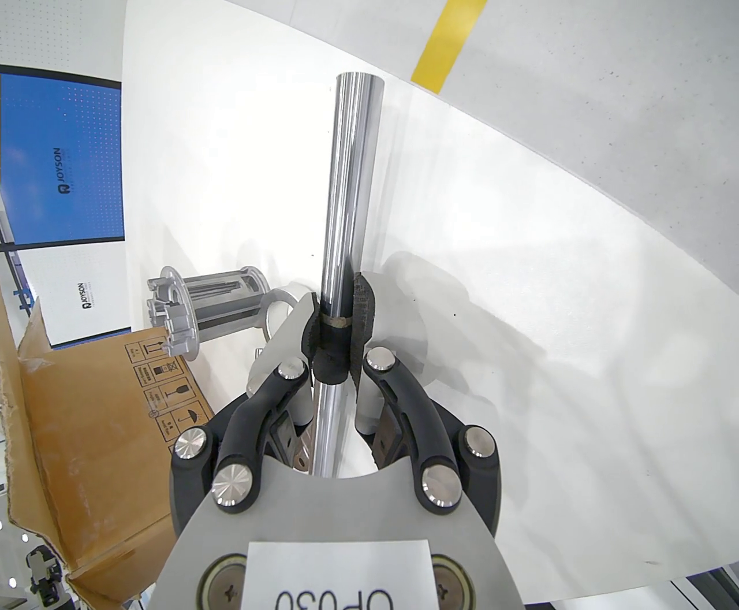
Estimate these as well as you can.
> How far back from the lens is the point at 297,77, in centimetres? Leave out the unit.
12.6
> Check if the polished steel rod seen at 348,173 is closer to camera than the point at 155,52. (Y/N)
Y
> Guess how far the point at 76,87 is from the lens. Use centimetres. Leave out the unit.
179.2
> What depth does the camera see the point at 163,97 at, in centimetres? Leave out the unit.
24.2
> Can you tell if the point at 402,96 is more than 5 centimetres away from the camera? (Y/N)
Y
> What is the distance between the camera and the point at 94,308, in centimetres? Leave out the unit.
304.6
